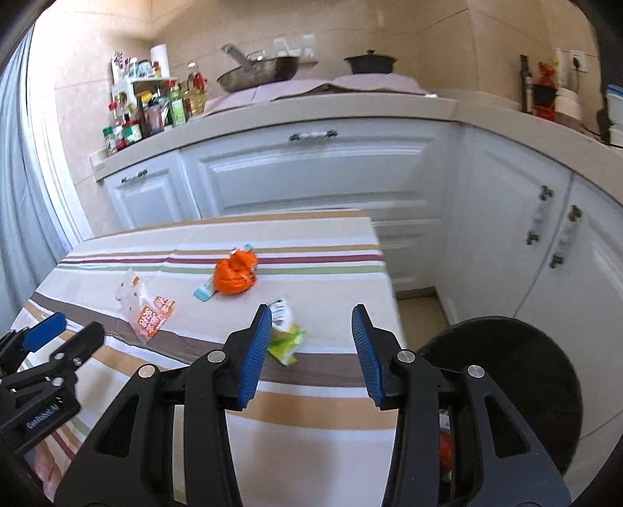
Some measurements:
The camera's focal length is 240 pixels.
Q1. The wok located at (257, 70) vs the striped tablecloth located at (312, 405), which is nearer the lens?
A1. The striped tablecloth

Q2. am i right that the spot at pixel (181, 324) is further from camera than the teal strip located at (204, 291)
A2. No

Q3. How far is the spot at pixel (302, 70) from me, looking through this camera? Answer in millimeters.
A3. Roughly 876 mm

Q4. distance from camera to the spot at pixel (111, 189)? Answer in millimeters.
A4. Roughly 625 mm

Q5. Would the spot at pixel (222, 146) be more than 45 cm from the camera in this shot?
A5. Yes

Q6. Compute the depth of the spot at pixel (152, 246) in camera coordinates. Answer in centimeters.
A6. Roughly 34.7 cm

